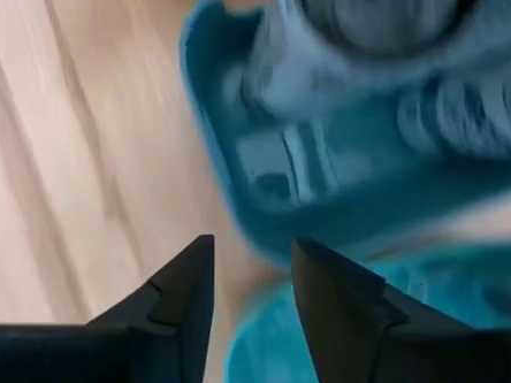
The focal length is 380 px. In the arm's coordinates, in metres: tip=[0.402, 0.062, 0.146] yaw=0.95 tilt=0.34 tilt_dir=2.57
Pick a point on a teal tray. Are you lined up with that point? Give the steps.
Teal tray: at (326, 181)
Where the gripper would land: (238, 204)
Gap right in the picture ≈ 0.061 m
Gap up in the picture ≈ 0.016 m
Picture right, in the arm's axes = (cos(yaw), sin(yaw)) = (cos(0.95), sin(0.95)) = (0.582, 0.813)
Picture up, in the arm's axes = (-sin(yaw), cos(yaw)) = (-0.813, 0.582)
Move = gap right × picture right + gap up × picture up = 0.061 × (0.582, 0.813) + 0.016 × (-0.813, 0.582) = (0.022, 0.059) m
New position = tip + move = (0.402, 0.062) + (0.022, 0.059) = (0.424, 0.121) m
Length of the move = √(0.022² + 0.059²) = 0.063 m
Lined up (within 0.02 m)? 0.063 ≥ 0.02, so no
